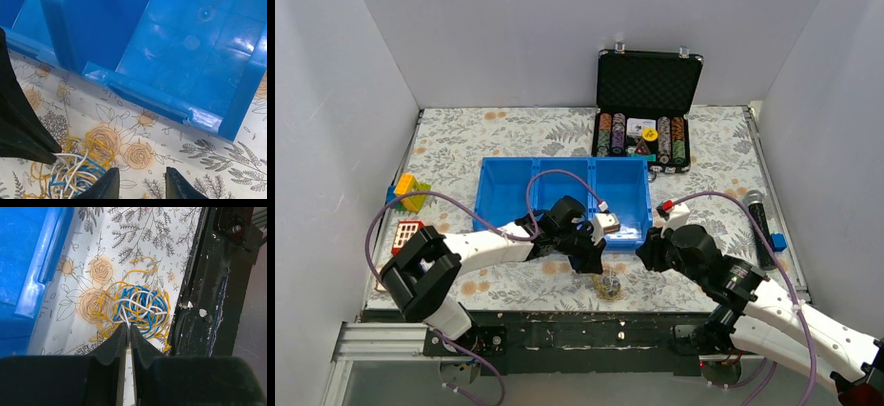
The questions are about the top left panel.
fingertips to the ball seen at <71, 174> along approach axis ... 8 cm
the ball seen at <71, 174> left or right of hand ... left
